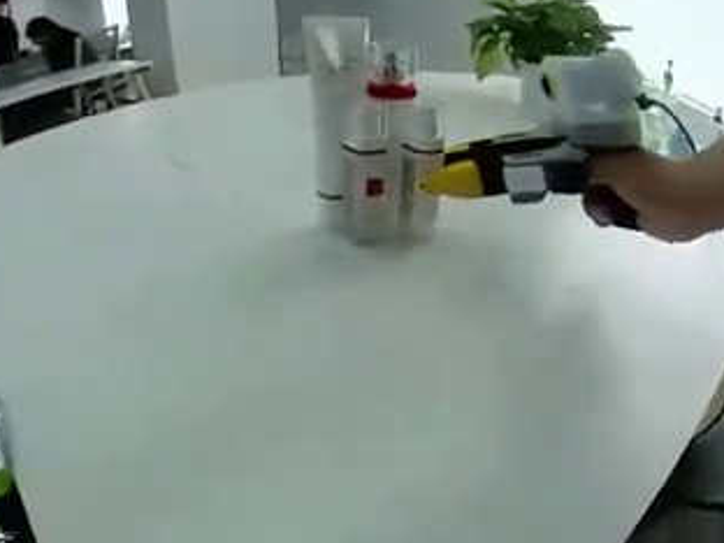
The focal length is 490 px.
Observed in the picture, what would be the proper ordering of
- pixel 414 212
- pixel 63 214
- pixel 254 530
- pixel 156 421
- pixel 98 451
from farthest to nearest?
1. pixel 63 214
2. pixel 414 212
3. pixel 156 421
4. pixel 98 451
5. pixel 254 530

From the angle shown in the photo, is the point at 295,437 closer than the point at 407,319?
Yes

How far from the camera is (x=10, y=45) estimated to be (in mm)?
2703

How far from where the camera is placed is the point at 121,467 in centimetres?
20.3

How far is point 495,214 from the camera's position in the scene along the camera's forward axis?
0.50 meters

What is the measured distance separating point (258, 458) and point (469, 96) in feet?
3.76

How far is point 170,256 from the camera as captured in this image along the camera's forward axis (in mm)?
382

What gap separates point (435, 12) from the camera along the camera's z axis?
266.0 centimetres

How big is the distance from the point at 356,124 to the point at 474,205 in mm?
197

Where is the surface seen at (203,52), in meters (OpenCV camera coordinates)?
(-0.805, -1.308, 2.527)

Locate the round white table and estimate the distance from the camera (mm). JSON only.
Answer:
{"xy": [251, 353], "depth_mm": 284}

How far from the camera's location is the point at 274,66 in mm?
2887

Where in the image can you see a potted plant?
[534,24]

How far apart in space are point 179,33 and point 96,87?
2.242 ft

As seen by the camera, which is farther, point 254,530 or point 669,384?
point 669,384

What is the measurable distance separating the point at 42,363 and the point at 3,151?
803 mm

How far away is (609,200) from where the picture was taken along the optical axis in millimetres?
360

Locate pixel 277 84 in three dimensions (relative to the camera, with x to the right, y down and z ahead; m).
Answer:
(-0.181, -0.471, 1.146)

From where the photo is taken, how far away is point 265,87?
111.7cm
